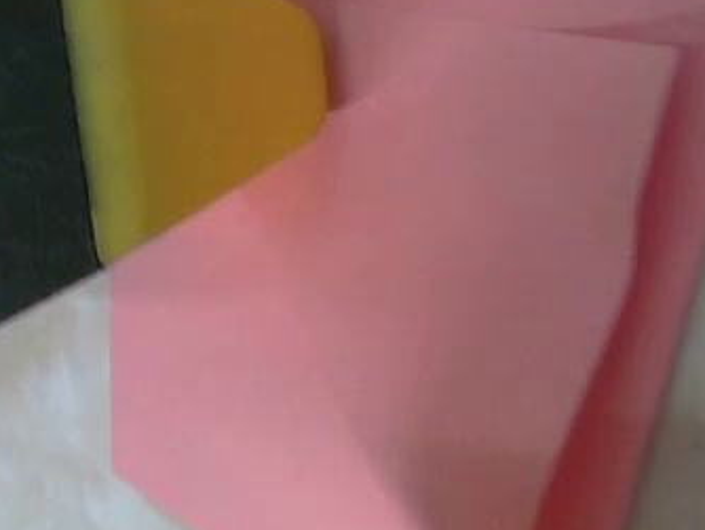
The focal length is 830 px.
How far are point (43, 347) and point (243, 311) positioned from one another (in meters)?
0.06

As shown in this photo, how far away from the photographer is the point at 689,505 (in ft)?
0.30

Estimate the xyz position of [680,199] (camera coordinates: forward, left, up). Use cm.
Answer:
(8.7, -3.3, 0.7)

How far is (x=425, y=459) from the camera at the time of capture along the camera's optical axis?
113 millimetres

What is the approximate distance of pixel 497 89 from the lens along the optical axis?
9.7 centimetres

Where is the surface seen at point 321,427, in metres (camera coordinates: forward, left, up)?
(0.123, 0.005, -0.024)

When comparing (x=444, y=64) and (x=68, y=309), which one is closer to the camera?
(x=444, y=64)

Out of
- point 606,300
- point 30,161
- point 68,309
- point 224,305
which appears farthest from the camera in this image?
point 68,309

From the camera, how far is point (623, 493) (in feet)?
0.32

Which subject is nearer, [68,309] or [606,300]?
[606,300]

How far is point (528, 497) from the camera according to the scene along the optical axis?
0.343 ft

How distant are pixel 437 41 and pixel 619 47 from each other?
21 millimetres

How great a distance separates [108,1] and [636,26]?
0.05m

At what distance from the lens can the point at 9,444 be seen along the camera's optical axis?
18.2 cm

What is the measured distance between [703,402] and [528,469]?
0.076 feet

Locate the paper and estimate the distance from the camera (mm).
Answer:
[452, 258], 104 mm

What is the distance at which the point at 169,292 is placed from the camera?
13.8 cm

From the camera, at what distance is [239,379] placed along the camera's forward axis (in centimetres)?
13.2
